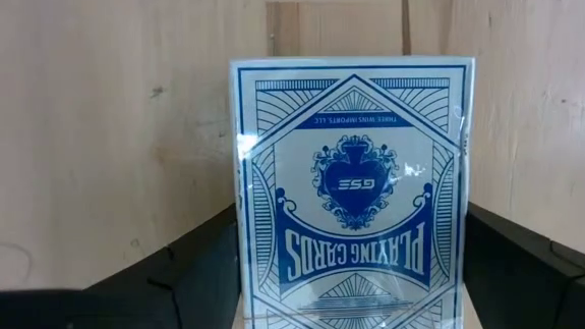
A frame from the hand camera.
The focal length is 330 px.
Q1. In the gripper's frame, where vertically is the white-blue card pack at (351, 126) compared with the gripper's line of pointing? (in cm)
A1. up by 3.5

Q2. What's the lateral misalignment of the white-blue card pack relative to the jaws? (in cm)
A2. left by 0.4

